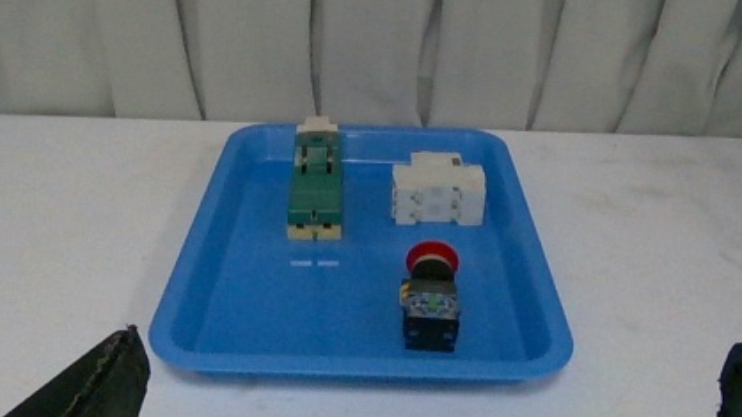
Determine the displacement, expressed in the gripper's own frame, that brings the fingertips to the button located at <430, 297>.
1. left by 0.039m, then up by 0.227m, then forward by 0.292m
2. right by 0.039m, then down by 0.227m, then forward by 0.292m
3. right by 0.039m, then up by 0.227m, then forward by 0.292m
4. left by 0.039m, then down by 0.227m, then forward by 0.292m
2
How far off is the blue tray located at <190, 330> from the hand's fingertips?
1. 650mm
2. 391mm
2
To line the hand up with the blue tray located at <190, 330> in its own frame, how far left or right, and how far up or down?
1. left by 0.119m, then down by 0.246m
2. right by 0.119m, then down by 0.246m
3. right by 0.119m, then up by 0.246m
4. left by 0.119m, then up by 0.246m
1
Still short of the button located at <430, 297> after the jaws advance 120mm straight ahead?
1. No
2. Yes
2
